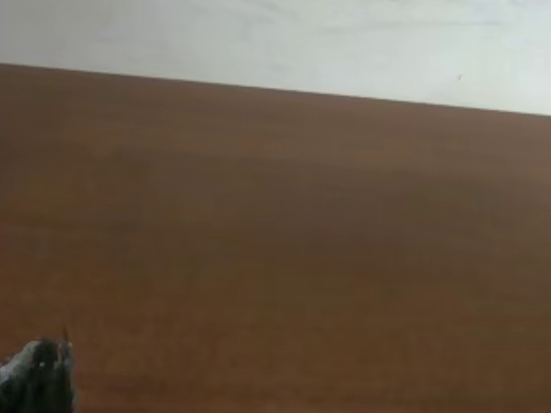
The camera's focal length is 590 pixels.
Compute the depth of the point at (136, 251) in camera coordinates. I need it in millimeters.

403

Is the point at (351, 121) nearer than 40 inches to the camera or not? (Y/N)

Y

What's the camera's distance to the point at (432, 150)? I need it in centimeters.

53.2

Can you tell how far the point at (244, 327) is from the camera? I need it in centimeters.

34.8

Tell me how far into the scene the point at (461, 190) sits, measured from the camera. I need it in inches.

18.7

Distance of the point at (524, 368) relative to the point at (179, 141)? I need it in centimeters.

34.1

